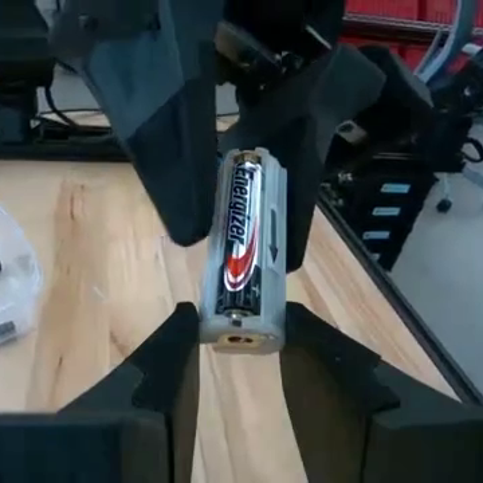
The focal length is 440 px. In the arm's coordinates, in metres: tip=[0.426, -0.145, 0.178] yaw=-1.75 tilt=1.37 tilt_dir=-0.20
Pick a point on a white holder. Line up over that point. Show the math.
White holder: at (239, 326)
Spot straight below the gripper: (239, 320)
Error right in the image: about -0.002 m
Error up in the image: about -0.010 m
Image right, in the arm's axes = (cos(yaw), sin(yaw)) = (cos(-1.75), sin(-1.75)) = (-0.178, -0.984)
Image up, in the arm's axes = (-sin(yaw), cos(yaw)) = (0.984, -0.178)
Move = error right * image right + error up * image up = -0.002 * (-0.178, -0.984) + (-0.010) * (0.984, -0.178) = (-0.009, 0.004) m
Goal = tip + move = (0.426, -0.145) + (-0.009, 0.004) = (0.417, -0.141) m
Distance to move = sqrt((-0.009)^2 + 0.004^2) = 0.010 m
Lined up to begin with (within 0.02 m)? 0.010 < 0.02, so yes
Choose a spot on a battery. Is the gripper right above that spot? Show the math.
Battery: at (246, 235)
Spot straight below the gripper: (239, 320)
Error right in the image: about -0.001 m
Error up in the image: about 0.011 m
Image right, in the arm's axes = (cos(yaw), sin(yaw)) = (cos(-1.75), sin(-1.75)) = (-0.178, -0.984)
Image up, in the arm's axes = (-sin(yaw), cos(yaw)) = (0.984, -0.178)
Move = error right * image right + error up * image up = -0.001 * (-0.178, -0.984) + 0.011 * (0.984, -0.178) = (0.011, -0.001) m
Goal = tip + move = (0.426, -0.145) + (0.011, -0.001) = (0.437, -0.146) m
Distance to move = sqrt(0.011^2 + (-0.001)^2) = 0.011 m
Lined up (within 0.02 m)? 0.011 < 0.02, so yes
